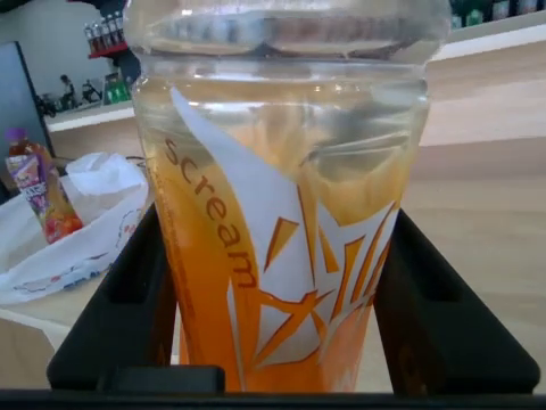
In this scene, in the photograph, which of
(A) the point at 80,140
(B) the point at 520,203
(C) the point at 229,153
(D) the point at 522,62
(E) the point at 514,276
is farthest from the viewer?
(A) the point at 80,140

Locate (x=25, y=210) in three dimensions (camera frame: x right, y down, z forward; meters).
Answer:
(-0.460, 0.010, 0.653)

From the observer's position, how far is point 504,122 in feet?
1.961

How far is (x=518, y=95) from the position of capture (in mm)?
572

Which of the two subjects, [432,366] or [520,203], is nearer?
[432,366]

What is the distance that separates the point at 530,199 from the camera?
1.506 feet

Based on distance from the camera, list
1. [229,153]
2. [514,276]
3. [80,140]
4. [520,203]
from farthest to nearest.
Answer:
[80,140] > [520,203] > [514,276] > [229,153]

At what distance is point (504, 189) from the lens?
1.609ft

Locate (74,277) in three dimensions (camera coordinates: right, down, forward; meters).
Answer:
(-0.281, 0.103, 0.504)

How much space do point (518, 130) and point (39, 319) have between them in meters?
0.742

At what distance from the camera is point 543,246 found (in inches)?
15.23

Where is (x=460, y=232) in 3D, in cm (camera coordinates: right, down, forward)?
(21.0, 3.2, 43.3)

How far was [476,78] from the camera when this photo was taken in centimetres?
57.7

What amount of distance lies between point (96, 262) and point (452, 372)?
540mm

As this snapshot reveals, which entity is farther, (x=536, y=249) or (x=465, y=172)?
(x=465, y=172)

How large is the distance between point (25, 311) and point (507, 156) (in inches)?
28.12

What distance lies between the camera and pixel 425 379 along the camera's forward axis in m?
0.074

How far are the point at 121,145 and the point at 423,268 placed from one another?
99.3 centimetres

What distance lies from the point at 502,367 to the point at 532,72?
0.622 m

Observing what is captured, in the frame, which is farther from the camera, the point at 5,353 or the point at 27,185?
the point at 5,353

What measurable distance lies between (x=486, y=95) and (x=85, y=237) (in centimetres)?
63.5

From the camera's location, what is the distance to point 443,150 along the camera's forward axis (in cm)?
62.2

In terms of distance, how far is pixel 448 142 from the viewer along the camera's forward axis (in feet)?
2.099
